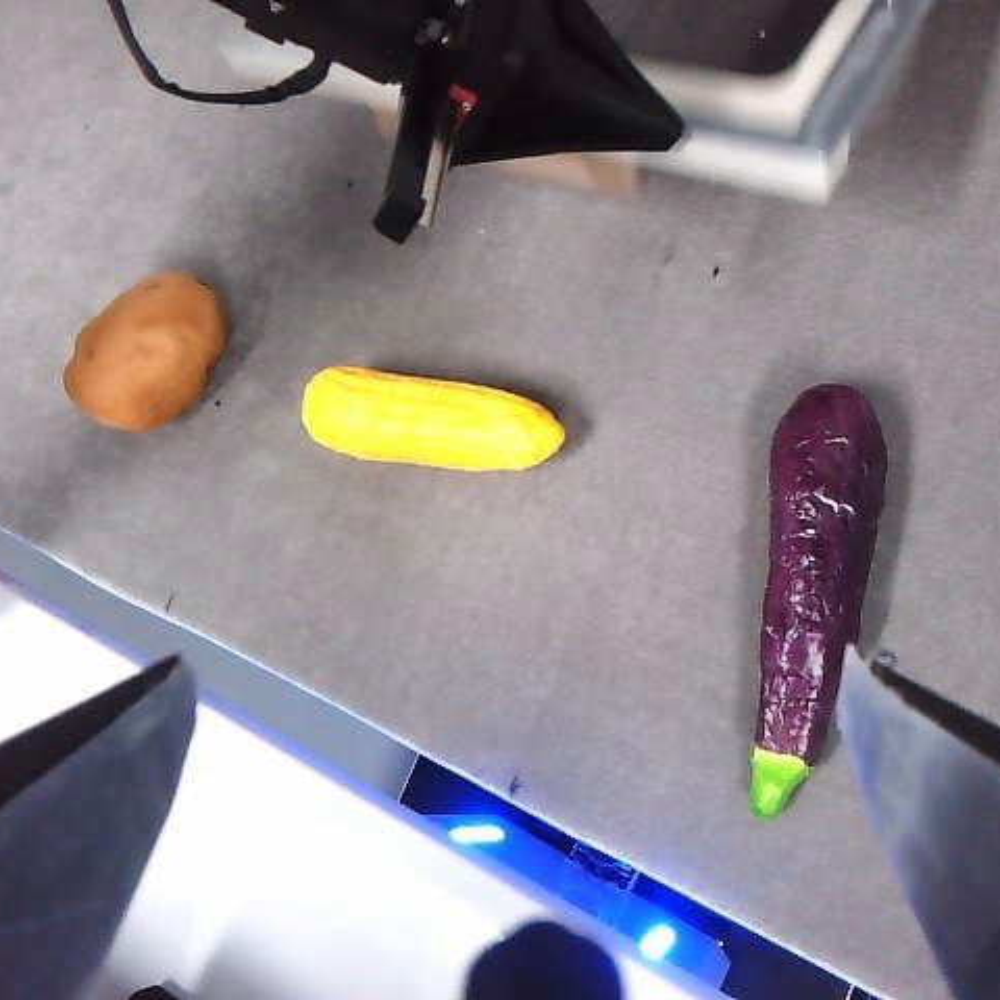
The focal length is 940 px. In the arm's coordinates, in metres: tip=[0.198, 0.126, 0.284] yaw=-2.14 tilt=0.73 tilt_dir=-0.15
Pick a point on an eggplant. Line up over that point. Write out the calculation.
Eggplant: pixel (828, 457)
Going straight down, the gripper lands at: (748, 741)
Gap right in the image ≈ 0.039 m
Gap up in the image ≈ 0.103 m
Image right, in the arm's axes = (cos(yaw), sin(yaw)) = (cos(-2.14), sin(-2.14)) = (-0.539, -0.842)
Image up, in the arm's axes = (-sin(yaw), cos(yaw)) = (0.842, -0.539)
Move = gap right × image right + gap up × image up = 0.039 × (-0.539, -0.842) + 0.103 × (0.842, -0.539) = (0.066, -0.088) m
Target = tip + move = (0.198, 0.126) + (0.066, -0.088) = (0.264, 0.038) m
Distance to move = √(0.066² + (-0.088)²) = 0.110 m
Lined up before moving (within 0.02 m)? 0.110 ≥ 0.02, so no
